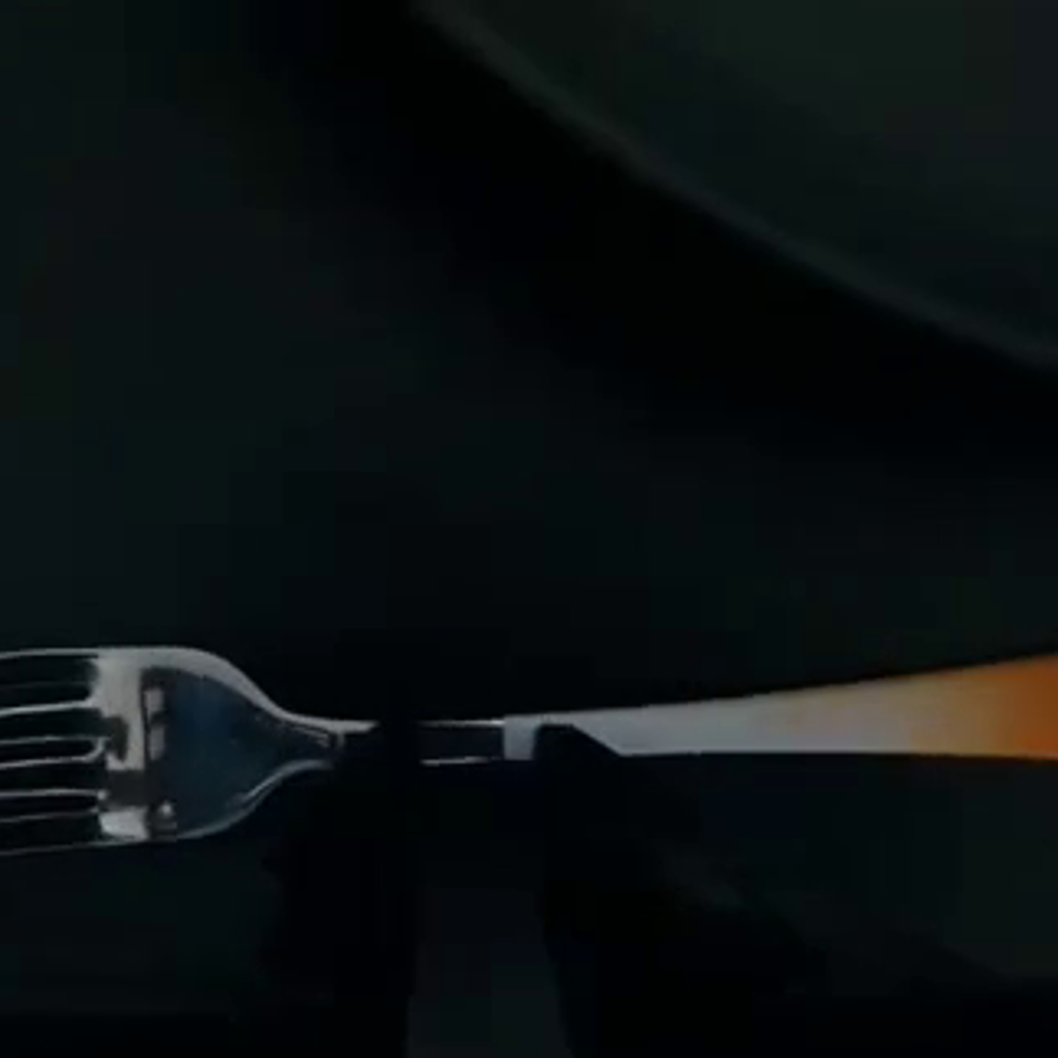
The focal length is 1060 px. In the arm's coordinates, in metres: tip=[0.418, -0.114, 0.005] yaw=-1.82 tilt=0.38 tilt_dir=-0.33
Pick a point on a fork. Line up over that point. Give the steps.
Fork: at (113, 748)
Spot straight below the gripper: (489, 780)
Error right in the image: about -0.039 m
Error up in the image: about 0.004 m
Image right, in the arm's axes = (cos(yaw), sin(yaw)) = (cos(-1.82), sin(-1.82)) = (-0.247, -0.969)
Image up, in the arm's axes = (-sin(yaw), cos(yaw)) = (0.969, -0.247)
Move = error right * image right + error up * image up = -0.039 * (-0.247, -0.969) + 0.004 * (0.969, -0.247) = (0.014, 0.037) m
New position = tip + move = (0.418, -0.114) + (0.014, 0.037) = (0.432, -0.077) m
Length of the move = sqrt(0.014^2 + 0.037^2) = 0.040 m
Already lined up (within 0.02 m)? 0.040 >= 0.02, so no
